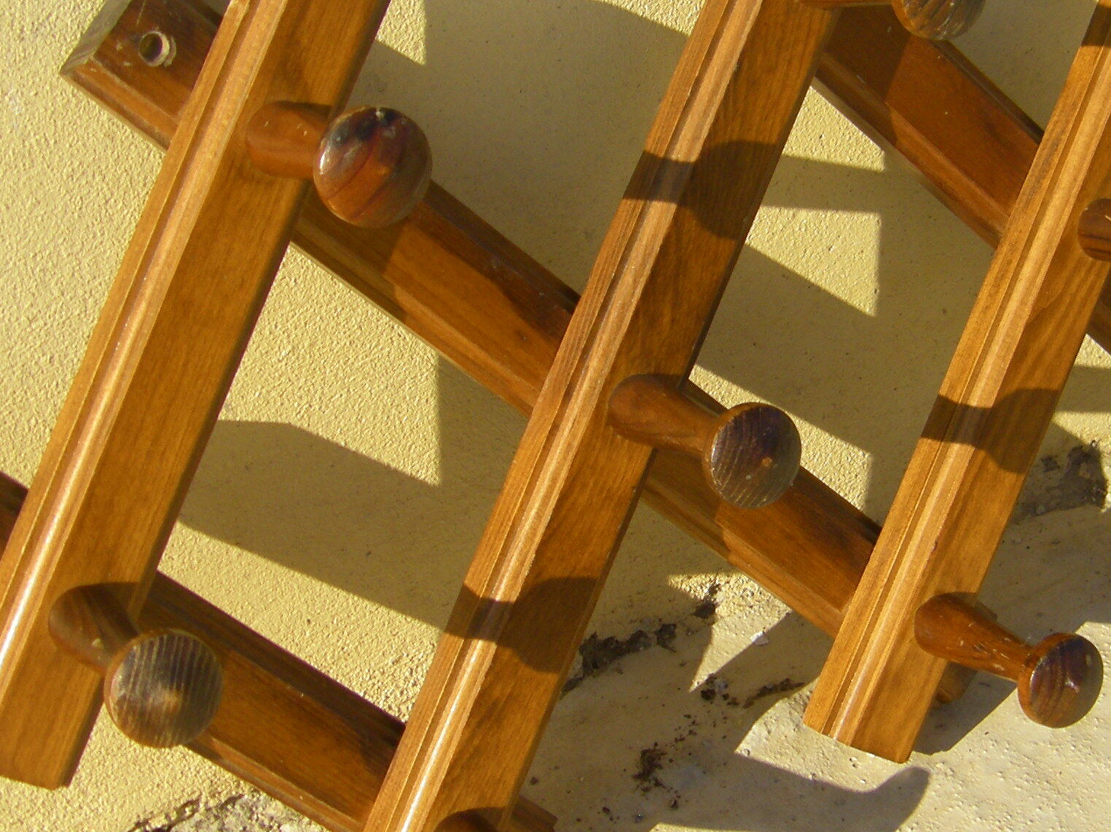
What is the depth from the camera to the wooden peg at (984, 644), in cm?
75.8
